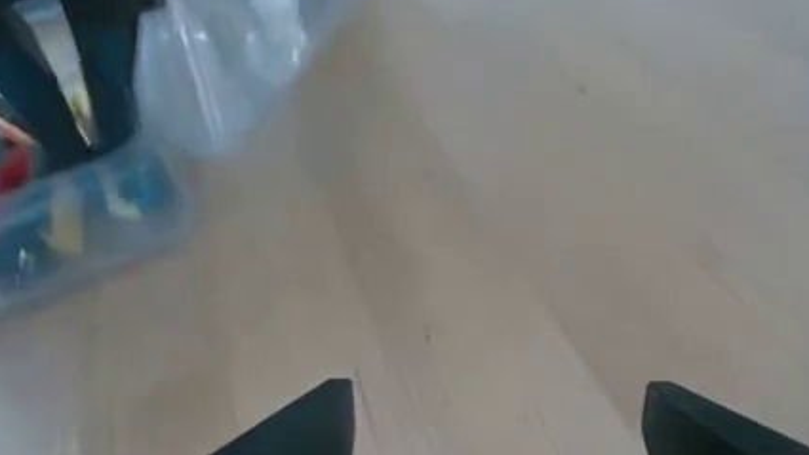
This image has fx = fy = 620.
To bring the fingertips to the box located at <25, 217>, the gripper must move sixteen centimetres to the left, one centimetre up and twelve centimetres forward.
